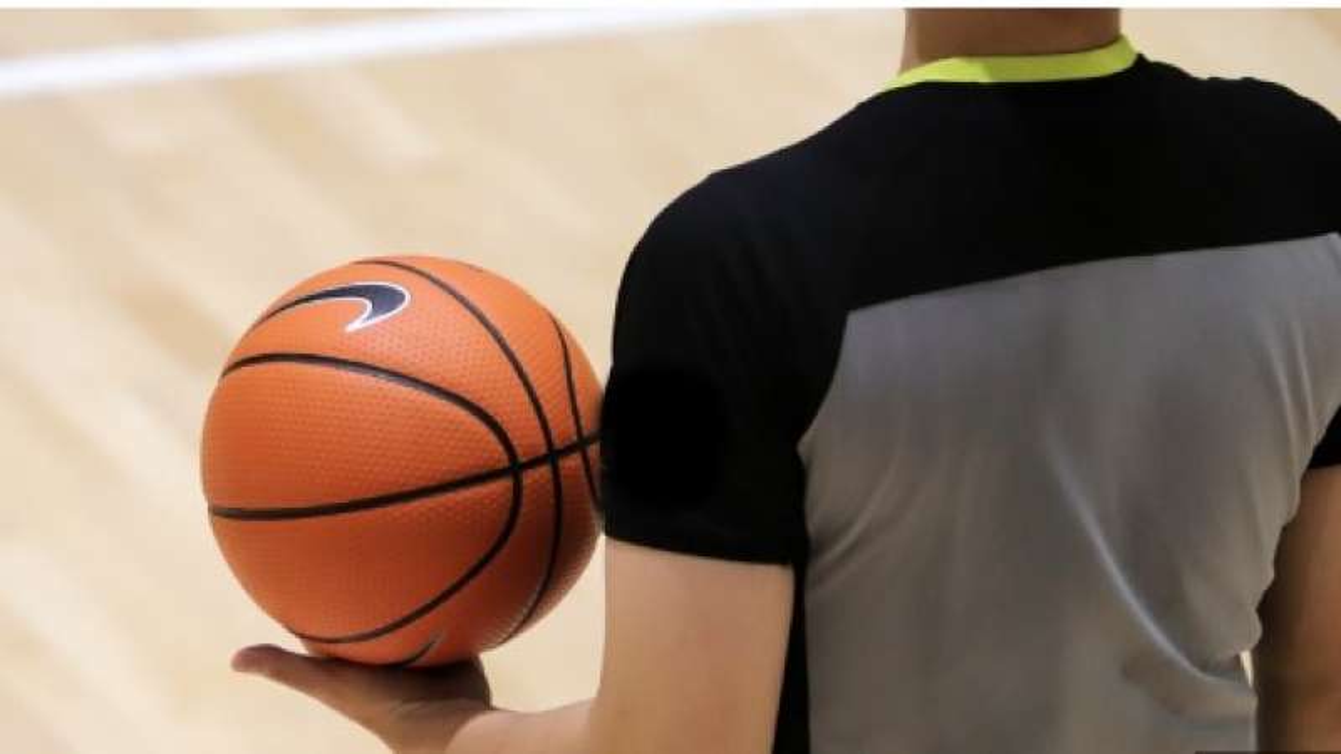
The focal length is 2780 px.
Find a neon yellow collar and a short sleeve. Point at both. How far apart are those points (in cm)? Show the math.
Neon yellow collar: at (1025, 66), depth ~ 149.1 cm
Short sleeve: at (699, 396), depth ~ 146.3 cm
Difference in the image plane ~ 24.9 cm
Depth difference = 149.1 - 146.3 = 2.8 cm
Total distance = sqrt(difference in the image plane**2 + depth difference**2) = sqrt(24.9**2 + 2.8**2) = 25.1 cm
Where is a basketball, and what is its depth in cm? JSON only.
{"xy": [403, 461], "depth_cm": 177.6}
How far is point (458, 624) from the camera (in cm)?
180.4
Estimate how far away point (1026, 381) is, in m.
1.487
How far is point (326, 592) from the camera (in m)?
1.788
